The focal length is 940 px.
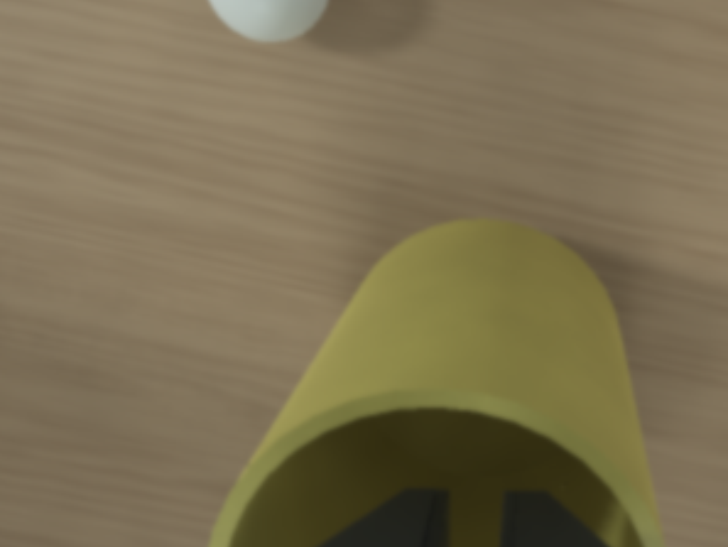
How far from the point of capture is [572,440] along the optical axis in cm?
14.2

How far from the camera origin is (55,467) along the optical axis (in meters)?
0.289

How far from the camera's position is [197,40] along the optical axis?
245 mm

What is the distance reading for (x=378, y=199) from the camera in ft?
0.814

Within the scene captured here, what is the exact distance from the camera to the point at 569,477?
0.239 m

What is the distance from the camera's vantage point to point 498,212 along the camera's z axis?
0.797ft

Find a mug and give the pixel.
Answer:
(462, 349)

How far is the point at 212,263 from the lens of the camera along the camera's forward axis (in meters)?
0.262

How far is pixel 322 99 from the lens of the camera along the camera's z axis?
243mm
